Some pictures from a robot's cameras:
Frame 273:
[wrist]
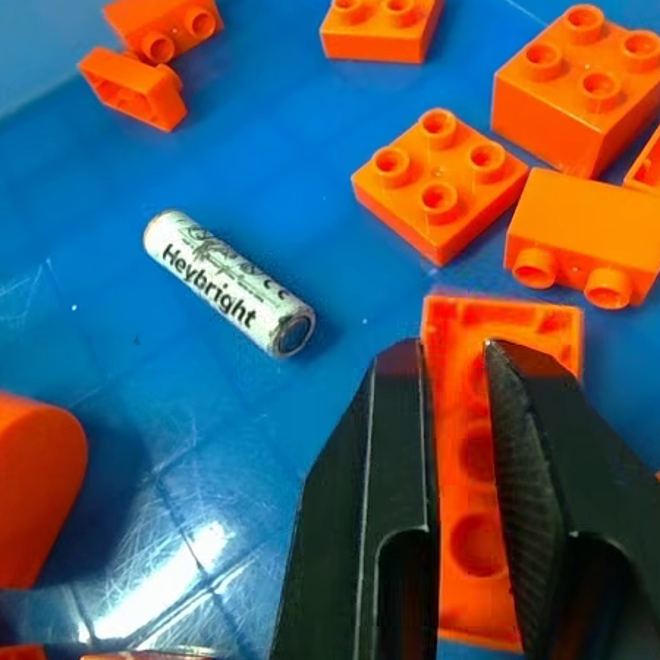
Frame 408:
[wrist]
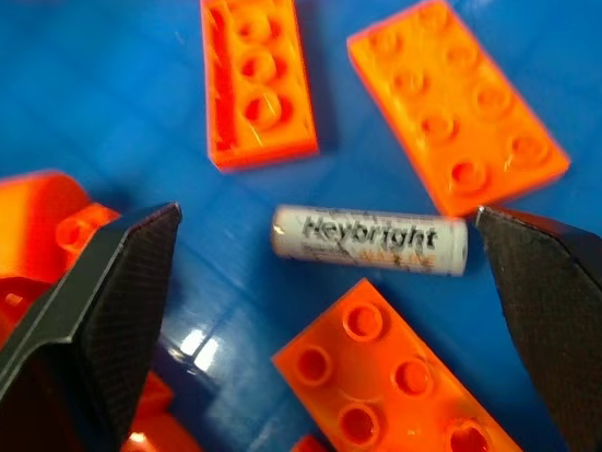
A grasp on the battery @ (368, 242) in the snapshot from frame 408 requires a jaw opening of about 14 mm.
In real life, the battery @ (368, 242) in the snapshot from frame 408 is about 49 mm long.
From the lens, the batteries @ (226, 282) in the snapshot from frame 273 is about 132 mm away.
